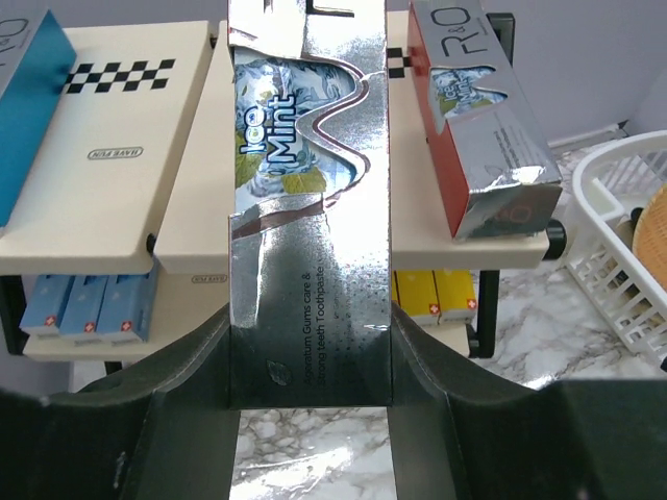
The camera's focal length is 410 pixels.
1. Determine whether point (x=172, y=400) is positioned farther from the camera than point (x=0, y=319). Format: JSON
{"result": false}
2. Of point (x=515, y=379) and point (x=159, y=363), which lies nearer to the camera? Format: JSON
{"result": "point (x=159, y=363)"}
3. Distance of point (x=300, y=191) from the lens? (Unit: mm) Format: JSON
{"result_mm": 116}
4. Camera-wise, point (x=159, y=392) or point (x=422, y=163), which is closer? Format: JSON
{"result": "point (x=159, y=392)"}
